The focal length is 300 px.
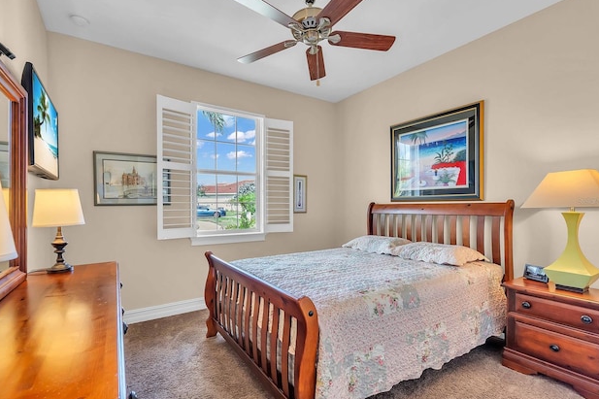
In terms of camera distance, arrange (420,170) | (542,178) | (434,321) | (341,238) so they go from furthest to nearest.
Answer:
(341,238)
(420,170)
(542,178)
(434,321)

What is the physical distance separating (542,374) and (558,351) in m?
0.26

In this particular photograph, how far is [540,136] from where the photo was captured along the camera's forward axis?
8.24 ft

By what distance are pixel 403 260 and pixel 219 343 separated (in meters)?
1.84

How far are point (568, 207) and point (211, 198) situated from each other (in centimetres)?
346

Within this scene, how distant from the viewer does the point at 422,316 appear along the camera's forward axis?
6.45 feet

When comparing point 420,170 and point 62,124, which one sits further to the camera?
point 420,170

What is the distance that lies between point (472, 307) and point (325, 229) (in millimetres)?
2579

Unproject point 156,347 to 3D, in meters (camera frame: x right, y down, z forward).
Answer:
(-1.26, 1.30, 2.61)

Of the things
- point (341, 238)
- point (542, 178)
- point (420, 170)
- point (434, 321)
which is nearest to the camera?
point (434, 321)

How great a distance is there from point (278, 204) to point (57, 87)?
2.62m

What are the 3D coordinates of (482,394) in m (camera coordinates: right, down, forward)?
(1.20, 1.28, 1.93)

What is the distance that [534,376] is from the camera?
6.97 feet

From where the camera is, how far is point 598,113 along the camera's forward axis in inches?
86.8

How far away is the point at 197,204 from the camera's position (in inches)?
140

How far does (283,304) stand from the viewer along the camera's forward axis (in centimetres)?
162

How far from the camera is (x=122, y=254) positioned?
3099mm

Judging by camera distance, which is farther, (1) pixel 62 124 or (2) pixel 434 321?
(1) pixel 62 124

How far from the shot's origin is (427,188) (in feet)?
11.0

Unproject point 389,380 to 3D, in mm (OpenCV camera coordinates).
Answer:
(538, 1074, 1753)

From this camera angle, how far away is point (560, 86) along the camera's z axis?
7.85 ft

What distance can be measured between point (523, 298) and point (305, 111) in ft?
11.3

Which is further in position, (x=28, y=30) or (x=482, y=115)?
(x=482, y=115)
